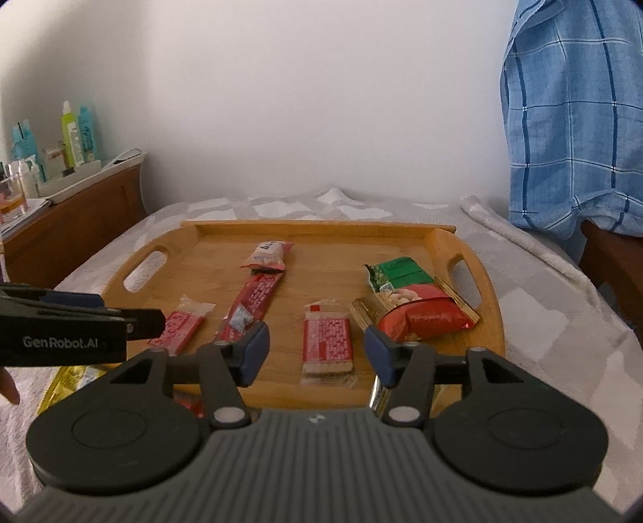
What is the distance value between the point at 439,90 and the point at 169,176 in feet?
2.073

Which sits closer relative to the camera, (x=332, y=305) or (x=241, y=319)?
(x=241, y=319)

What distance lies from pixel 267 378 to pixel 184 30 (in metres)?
0.694

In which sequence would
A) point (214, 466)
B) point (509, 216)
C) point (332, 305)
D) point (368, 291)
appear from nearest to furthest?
point (214, 466)
point (332, 305)
point (368, 291)
point (509, 216)

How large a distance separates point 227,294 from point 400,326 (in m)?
0.167

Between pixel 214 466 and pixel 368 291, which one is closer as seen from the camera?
pixel 214 466

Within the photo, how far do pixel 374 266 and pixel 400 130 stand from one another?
1.203 feet

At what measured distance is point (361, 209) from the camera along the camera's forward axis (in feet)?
1.635

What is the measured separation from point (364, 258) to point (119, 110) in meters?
0.730

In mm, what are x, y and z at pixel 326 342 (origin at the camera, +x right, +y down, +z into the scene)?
(6, 63, 213)

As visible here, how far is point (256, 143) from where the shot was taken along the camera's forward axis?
0.587 meters

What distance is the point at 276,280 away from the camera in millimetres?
288

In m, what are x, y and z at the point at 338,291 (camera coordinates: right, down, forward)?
(0.020, 0.032, 0.279)

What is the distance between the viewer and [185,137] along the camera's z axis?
603 mm

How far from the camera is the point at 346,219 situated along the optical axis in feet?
1.470

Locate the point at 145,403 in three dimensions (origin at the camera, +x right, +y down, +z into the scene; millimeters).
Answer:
(-39, 33, 54)

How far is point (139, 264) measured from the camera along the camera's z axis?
29.5 cm

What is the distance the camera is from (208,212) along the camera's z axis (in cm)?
52.4

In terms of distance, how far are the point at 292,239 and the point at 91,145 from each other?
2.137ft

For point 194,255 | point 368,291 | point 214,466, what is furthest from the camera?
point 194,255

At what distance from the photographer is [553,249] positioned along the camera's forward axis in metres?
0.379

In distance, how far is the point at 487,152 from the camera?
49.7 centimetres

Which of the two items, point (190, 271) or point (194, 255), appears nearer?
point (190, 271)
